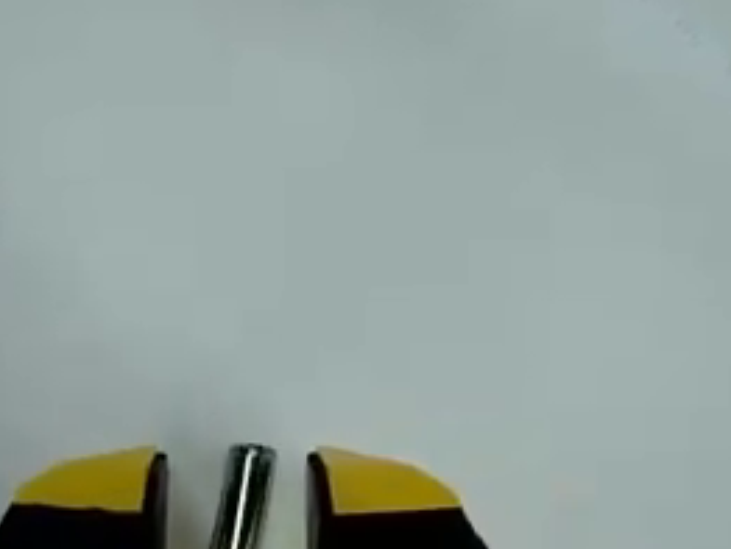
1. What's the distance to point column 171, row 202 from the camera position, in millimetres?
169 mm
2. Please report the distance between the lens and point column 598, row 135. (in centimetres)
24.0 cm
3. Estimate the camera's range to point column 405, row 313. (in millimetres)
173 mm
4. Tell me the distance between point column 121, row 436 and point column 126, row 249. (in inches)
2.1 in
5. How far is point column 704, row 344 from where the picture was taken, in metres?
0.202 m
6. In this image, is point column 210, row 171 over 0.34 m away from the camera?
no
